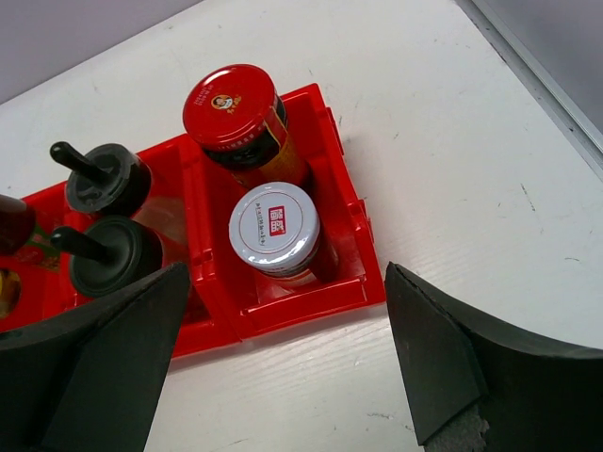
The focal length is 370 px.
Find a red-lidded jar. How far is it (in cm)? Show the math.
Position in the image: (233, 115)
Edges: (202, 150), (286, 116)
Apparent size = √((286 − 202)² + (150 − 116)²) = 91 px
Physical size ≈ 6.0 cm
Distance from the camera = focal length × physical size / apparent size = 370 × 6.0 / 91 = 24.4 cm
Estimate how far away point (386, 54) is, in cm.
39.2
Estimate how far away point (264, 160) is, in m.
0.256
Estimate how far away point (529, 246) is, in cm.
28.6
